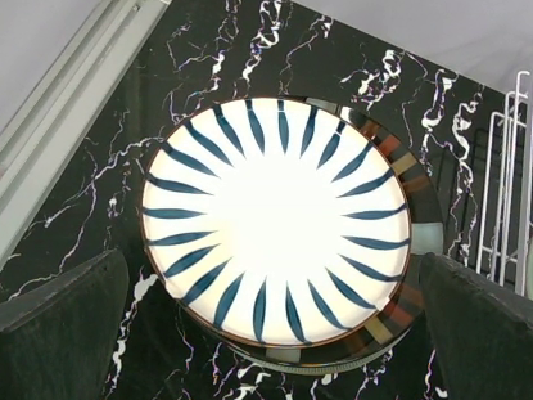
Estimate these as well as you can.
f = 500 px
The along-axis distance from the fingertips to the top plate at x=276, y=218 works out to 154 mm.
